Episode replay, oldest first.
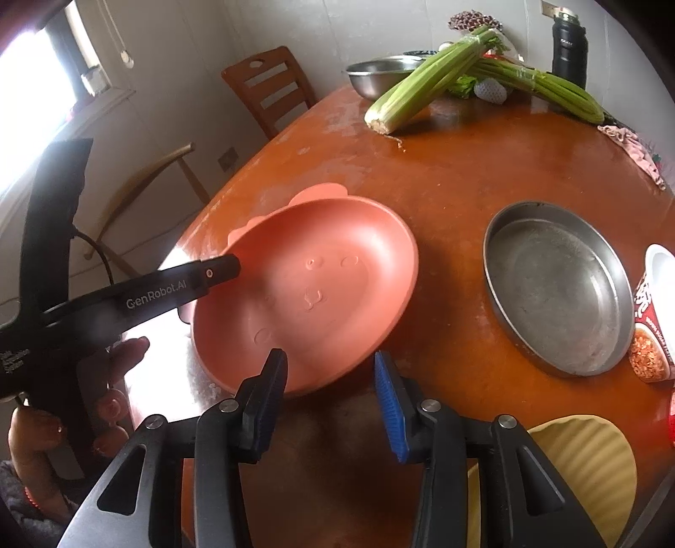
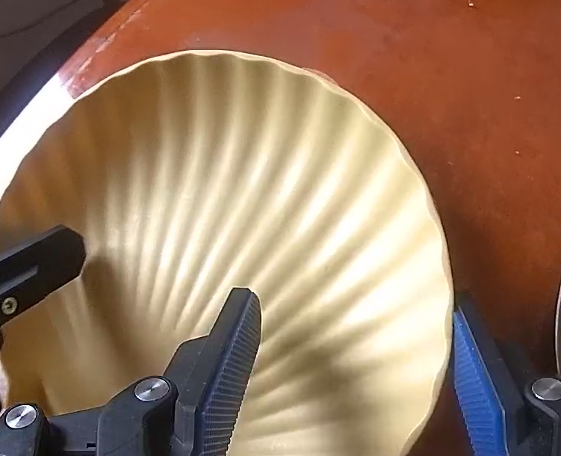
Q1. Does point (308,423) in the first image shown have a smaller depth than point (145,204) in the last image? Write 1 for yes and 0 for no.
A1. 1

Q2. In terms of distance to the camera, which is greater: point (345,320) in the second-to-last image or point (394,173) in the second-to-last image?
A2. point (394,173) in the second-to-last image

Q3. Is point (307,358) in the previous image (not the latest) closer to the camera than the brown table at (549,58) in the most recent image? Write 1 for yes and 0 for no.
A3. 1

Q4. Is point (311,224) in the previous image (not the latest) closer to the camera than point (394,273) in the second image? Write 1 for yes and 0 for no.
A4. 0

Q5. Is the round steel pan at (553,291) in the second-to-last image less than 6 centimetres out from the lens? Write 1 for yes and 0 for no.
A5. 0

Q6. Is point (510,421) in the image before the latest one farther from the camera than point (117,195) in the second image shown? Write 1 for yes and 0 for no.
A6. 0

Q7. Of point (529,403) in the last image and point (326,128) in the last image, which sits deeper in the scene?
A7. point (326,128) in the last image

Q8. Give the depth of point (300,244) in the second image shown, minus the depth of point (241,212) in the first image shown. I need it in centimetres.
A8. -11.0

